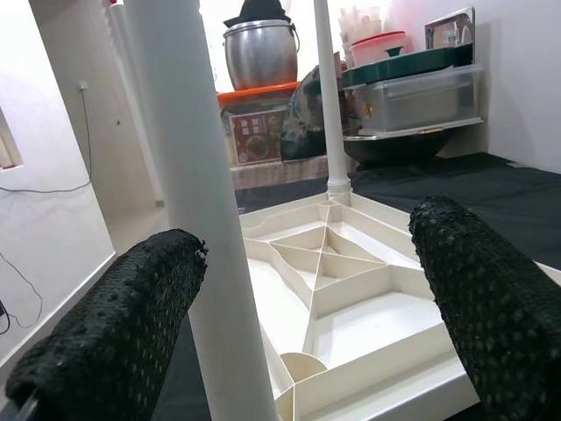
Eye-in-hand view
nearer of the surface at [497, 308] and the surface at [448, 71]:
The surface at [497, 308].
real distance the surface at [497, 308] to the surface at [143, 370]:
0.066 metres.
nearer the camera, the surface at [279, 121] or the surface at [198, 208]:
The surface at [198, 208].
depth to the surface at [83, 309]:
0.061 metres.
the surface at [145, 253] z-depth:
0.078 metres.
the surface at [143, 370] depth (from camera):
0.066 metres.
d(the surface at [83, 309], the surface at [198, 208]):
0.074 metres.
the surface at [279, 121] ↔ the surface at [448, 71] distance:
0.577 metres.
